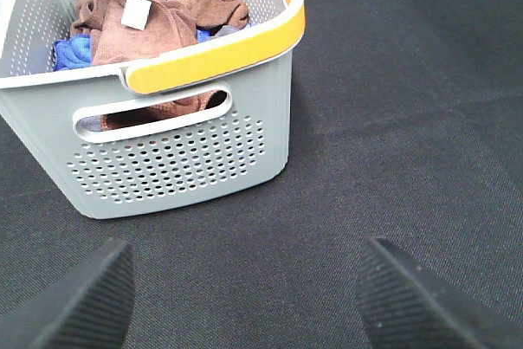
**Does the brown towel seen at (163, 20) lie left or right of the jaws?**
left

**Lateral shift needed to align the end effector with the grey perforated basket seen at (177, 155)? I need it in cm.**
left: 5.5 cm

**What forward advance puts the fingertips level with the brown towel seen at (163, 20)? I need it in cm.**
around 41.6 cm

